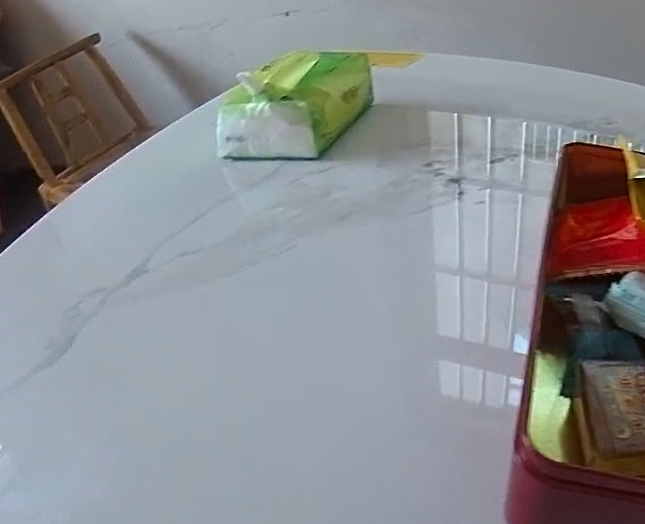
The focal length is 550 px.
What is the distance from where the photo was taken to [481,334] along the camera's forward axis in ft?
0.833

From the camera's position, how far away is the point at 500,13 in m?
1.065

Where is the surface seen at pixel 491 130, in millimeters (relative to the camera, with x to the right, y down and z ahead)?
(138, -118, 448)

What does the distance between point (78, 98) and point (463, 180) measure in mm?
1454

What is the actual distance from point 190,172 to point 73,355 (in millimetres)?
214

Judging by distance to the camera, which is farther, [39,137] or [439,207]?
[39,137]

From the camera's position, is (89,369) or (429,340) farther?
(89,369)

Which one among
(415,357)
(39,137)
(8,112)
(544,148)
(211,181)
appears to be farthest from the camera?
(39,137)

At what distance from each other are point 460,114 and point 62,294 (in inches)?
14.22

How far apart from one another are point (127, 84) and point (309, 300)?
1663 millimetres

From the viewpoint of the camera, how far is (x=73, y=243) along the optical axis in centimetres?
41.6

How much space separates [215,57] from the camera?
1.479 m

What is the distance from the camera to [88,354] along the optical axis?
0.298 metres

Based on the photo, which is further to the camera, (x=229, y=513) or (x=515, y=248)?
(x=515, y=248)

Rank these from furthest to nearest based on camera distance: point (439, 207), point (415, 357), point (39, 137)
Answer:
point (39, 137), point (439, 207), point (415, 357)

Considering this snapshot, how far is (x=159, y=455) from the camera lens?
0.229 metres

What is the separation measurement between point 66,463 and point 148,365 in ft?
0.224

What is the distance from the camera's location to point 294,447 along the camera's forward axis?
0.220 m

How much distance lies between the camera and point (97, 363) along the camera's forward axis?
290mm

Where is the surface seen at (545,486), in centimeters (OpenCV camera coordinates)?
(6.5, 6.4, 14.0)

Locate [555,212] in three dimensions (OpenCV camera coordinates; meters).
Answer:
(0.110, -0.028, 0.248)

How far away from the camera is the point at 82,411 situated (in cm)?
26.2

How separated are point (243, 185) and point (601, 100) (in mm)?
362
